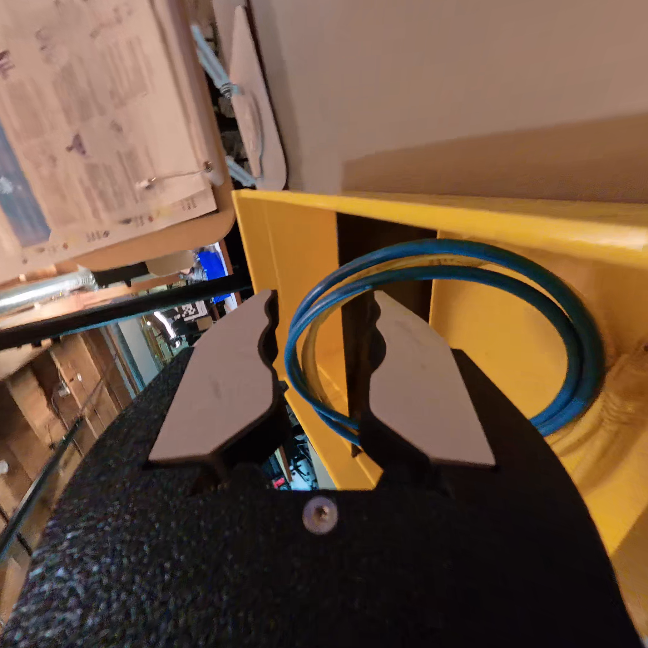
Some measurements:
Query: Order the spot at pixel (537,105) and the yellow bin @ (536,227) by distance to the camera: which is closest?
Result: yellow bin @ (536,227)
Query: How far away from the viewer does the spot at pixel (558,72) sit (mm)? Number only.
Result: 113
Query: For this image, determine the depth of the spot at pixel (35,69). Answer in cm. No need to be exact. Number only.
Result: 31
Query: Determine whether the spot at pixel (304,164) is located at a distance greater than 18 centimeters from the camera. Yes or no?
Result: Yes
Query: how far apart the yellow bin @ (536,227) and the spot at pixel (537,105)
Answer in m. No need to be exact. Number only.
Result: 0.12
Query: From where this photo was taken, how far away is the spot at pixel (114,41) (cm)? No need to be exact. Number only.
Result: 30
